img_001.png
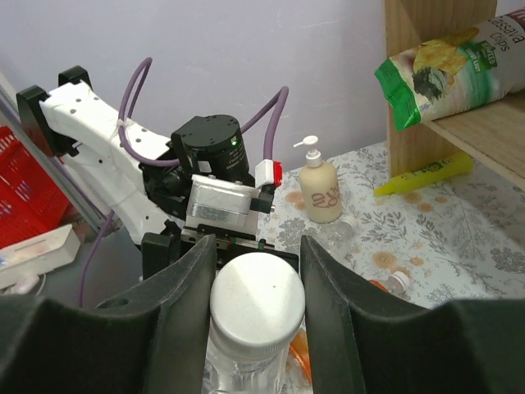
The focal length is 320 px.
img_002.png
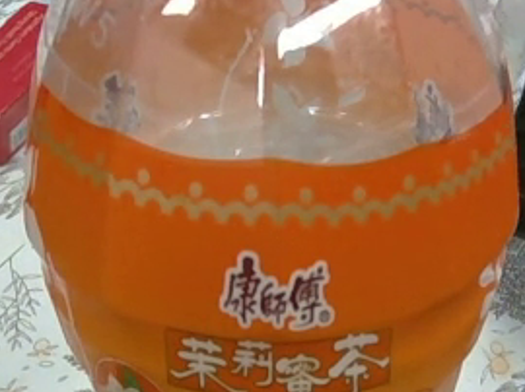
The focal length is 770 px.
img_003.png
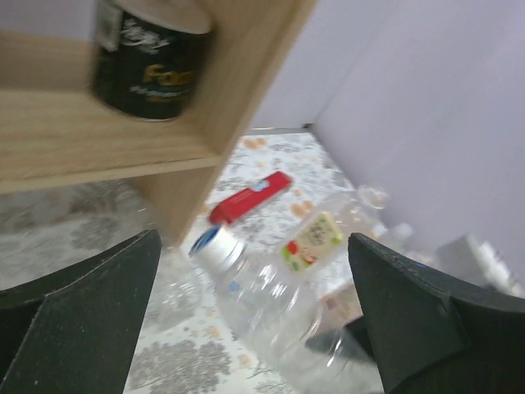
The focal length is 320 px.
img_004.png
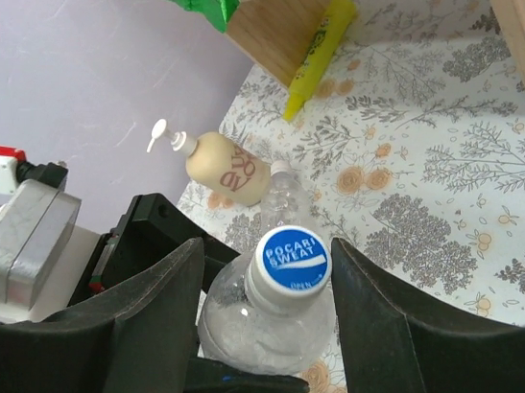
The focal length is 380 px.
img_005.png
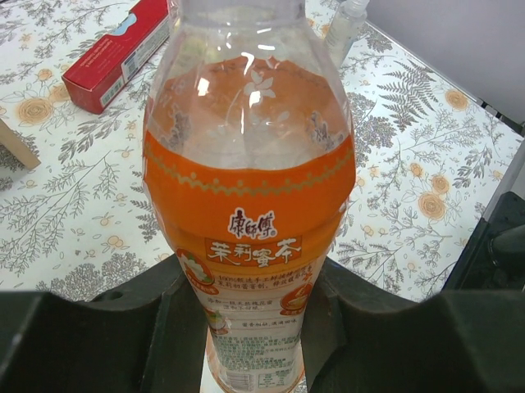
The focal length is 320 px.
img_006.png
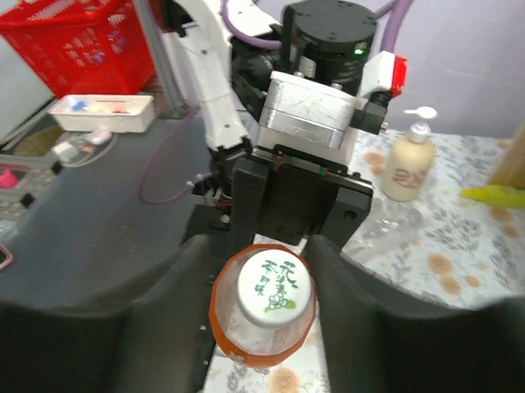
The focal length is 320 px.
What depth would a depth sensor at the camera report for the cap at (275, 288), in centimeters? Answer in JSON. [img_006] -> {"estimate_cm": 12.4}
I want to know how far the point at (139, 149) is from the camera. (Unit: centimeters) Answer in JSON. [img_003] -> {"estimate_cm": 30.7}
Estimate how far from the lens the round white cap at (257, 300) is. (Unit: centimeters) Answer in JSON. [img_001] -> {"estimate_cm": 12.0}
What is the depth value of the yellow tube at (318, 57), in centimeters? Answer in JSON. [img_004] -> {"estimate_cm": 58.9}
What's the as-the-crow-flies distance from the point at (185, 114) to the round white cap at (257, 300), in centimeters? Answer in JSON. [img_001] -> {"estimate_cm": 73.8}
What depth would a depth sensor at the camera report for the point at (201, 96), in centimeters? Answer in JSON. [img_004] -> {"estimate_cm": 77.6}
